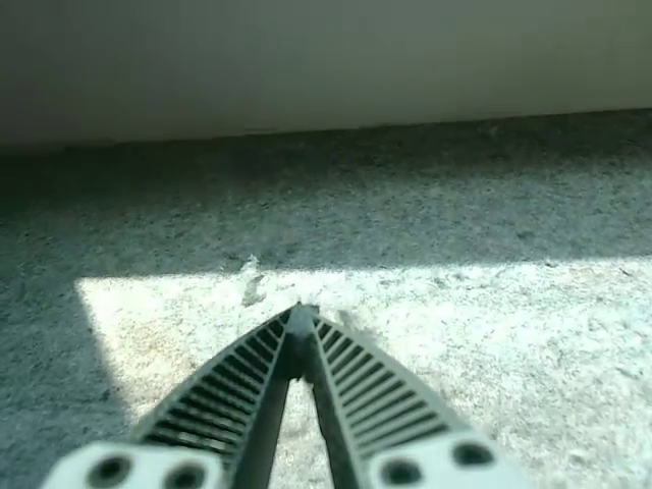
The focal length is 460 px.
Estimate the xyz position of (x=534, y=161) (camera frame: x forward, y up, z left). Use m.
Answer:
(0.388, 0.069, -0.175)

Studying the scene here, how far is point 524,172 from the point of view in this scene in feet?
1.232

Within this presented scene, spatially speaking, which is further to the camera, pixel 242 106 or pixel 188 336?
pixel 242 106

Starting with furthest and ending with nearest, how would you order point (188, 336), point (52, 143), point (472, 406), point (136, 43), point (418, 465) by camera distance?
point (52, 143) > point (136, 43) > point (188, 336) > point (472, 406) > point (418, 465)

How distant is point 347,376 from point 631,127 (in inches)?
17.28

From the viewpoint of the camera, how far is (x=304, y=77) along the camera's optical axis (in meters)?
0.434

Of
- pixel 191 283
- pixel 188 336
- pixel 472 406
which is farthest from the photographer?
pixel 191 283

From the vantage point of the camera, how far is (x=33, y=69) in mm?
442

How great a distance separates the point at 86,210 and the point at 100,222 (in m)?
0.029

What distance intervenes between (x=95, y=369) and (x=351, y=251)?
17.2 cm

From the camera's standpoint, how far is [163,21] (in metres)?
0.407

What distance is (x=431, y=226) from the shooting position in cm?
33.3

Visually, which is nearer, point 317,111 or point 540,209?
point 540,209

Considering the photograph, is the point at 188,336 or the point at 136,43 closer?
the point at 188,336

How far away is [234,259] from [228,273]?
0.015 meters

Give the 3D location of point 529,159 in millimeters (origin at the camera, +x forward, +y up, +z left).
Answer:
(390, 71, -172)

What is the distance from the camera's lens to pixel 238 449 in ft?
0.258

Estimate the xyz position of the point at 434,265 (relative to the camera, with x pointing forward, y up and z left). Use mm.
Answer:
(302, -14, -71)

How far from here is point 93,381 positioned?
25.4 centimetres

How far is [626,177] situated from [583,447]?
9.50 inches

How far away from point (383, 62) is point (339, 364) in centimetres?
37.6

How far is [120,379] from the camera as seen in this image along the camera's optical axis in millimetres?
253

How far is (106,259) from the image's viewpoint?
0.336 meters
